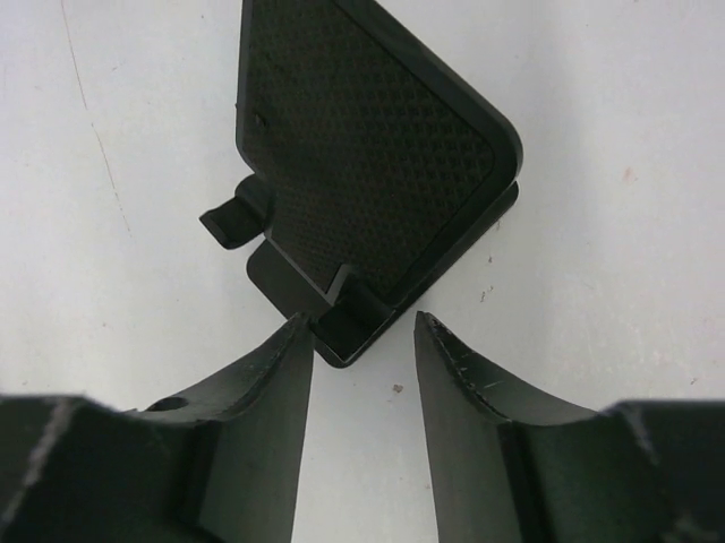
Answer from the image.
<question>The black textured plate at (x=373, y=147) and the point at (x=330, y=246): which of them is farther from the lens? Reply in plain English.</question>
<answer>Looking at the black textured plate at (x=373, y=147) and the point at (x=330, y=246), the one further back is the point at (x=330, y=246).</answer>
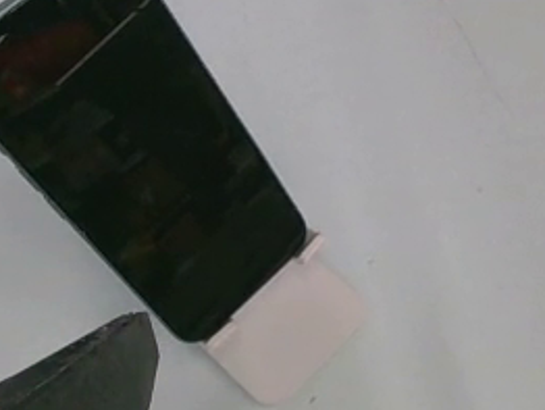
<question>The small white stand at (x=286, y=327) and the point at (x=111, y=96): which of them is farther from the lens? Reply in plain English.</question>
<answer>Looking at the small white stand at (x=286, y=327) and the point at (x=111, y=96), the one further back is the small white stand at (x=286, y=327).</answer>
